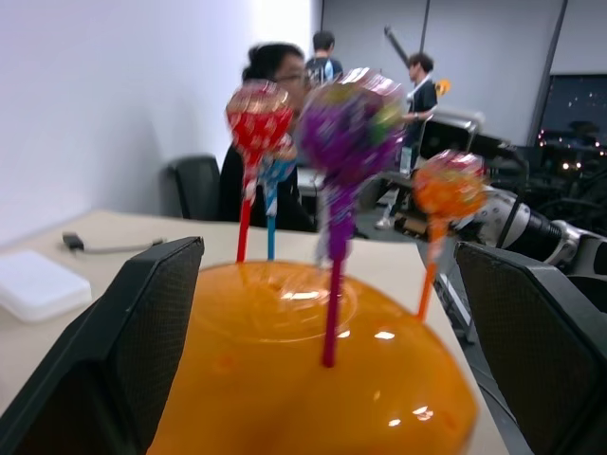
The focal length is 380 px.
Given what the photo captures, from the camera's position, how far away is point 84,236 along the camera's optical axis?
28.21 inches

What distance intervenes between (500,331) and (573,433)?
0.023 meters

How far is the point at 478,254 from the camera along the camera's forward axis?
9.4 centimetres

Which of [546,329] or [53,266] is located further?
[53,266]

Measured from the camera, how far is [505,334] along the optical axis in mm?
79

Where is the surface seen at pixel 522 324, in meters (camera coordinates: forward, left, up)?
(0.073, -0.043, -0.019)

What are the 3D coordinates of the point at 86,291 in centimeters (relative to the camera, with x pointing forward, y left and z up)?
(49.9, 28.8, -8.5)

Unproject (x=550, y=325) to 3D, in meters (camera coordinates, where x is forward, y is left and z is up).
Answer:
(0.066, -0.044, -0.017)

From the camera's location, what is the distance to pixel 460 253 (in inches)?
4.22

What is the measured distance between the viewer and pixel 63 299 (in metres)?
0.471

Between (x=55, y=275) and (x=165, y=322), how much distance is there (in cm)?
54.3

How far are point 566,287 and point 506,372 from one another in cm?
2.3

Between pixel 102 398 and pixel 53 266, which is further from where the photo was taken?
pixel 53 266

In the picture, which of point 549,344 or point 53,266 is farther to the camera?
point 53,266

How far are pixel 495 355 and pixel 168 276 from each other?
74mm

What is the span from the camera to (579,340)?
0.061m

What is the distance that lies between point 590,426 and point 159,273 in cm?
8.0

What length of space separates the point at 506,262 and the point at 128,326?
0.246 feet

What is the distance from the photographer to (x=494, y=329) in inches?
3.31

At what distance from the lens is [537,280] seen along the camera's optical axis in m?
0.071

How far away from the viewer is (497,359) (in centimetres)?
8.4
